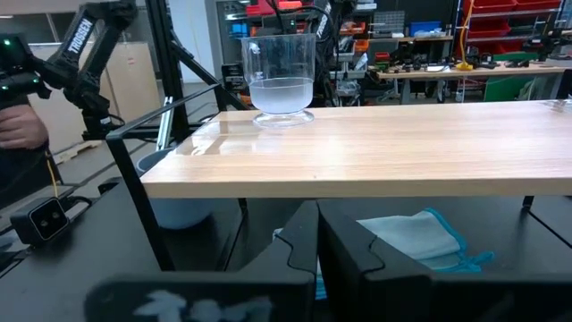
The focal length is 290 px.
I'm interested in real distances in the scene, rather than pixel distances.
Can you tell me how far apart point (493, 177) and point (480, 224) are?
24.1 cm

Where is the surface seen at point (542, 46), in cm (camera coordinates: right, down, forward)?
(234.5, -106.3, 261.7)

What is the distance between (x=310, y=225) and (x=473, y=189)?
0.471 feet

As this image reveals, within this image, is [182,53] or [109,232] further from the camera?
[182,53]

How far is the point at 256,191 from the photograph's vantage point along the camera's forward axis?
19.0 cm

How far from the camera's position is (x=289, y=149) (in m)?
0.23

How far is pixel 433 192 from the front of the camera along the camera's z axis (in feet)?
0.59

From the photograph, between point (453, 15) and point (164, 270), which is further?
point (453, 15)

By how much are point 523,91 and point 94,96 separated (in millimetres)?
3401

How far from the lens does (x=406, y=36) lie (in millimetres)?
3469

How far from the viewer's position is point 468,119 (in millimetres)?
282

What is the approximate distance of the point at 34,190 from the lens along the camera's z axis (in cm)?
218.8

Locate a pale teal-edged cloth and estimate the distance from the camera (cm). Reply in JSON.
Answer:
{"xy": [411, 237], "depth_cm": 33.4}

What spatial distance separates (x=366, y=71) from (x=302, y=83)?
2172 mm

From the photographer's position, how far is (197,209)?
0.40 meters

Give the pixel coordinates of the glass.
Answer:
[279, 80]

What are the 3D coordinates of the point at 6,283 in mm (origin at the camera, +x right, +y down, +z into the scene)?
(-305, 132, 312)

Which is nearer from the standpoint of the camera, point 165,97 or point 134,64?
point 165,97

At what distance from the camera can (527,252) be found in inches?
12.41
